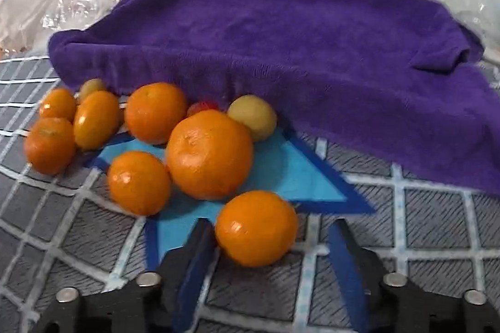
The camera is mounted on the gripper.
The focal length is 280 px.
Q1. Need the farther of the yellow-green fruit seen at (253,118) and the biggest orange seen at (210,154) from the camera.
1. the yellow-green fruit
2. the biggest orange
A1. 1

Q2. Please compare the purple towel seen at (289,44) and the blue star-shaped mat seen at (303,177) and say which is nearer to the camera.
1. the blue star-shaped mat
2. the purple towel
A2. 1

Q3. How broad is the biggest orange seen at (210,154)?
1. 0.013 meters
2. 0.023 meters
3. 0.041 meters
4. 0.074 meters
A3. 3

